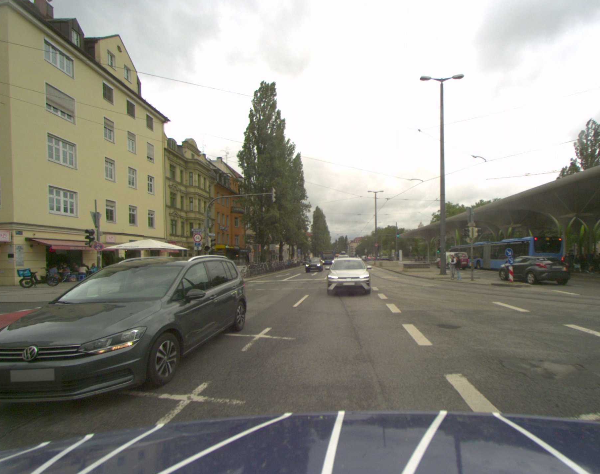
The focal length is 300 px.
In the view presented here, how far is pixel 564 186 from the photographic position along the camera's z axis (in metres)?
18.1

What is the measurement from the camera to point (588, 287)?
13912 mm

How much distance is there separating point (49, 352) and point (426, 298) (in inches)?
445

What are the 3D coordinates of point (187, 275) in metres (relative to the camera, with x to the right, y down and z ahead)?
(-1.74, 0.64, 5.12)

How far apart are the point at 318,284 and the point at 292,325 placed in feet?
37.3

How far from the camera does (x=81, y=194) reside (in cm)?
2656

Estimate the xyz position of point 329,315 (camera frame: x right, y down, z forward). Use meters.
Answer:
(0.92, 2.27, 8.48)

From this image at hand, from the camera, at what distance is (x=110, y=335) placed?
3.59 metres

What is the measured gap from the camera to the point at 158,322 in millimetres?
4056

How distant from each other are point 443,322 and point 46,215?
2676cm

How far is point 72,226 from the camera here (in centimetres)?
2555

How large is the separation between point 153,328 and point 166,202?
3666 centimetres

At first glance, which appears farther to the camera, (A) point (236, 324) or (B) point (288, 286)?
(B) point (288, 286)

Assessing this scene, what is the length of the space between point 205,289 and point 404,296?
926 centimetres

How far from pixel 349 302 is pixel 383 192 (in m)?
51.2

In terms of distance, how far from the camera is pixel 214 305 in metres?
5.27

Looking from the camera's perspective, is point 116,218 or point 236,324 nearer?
point 236,324

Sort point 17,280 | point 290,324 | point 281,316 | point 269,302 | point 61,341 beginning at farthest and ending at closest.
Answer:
1. point 17,280
2. point 269,302
3. point 281,316
4. point 290,324
5. point 61,341

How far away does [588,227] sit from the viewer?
29931 mm

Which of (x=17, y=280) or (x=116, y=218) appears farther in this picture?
(x=116, y=218)

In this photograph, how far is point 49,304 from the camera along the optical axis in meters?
14.1

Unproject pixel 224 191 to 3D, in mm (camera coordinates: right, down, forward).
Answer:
(-12319, -7569, 55173)

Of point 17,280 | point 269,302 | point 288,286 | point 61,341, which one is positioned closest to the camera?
point 61,341
